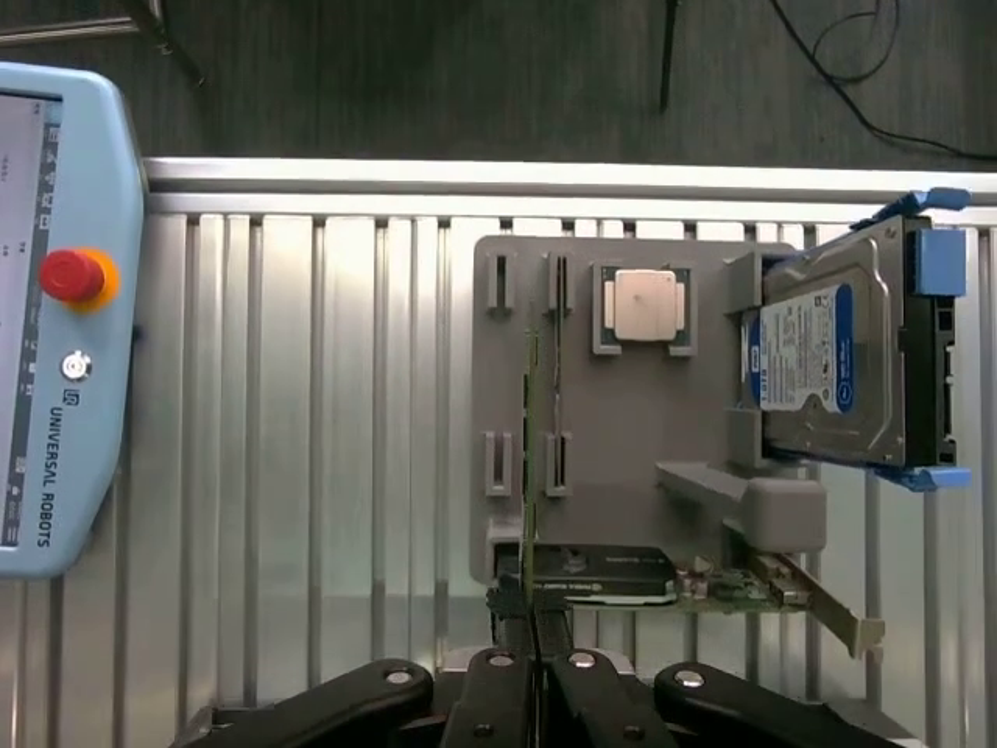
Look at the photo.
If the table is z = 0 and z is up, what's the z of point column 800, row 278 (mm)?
83
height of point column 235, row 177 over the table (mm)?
0
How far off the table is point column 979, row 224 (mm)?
0
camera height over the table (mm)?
390
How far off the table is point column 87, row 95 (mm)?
32
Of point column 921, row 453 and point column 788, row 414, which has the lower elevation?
point column 788, row 414
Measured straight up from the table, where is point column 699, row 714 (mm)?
296
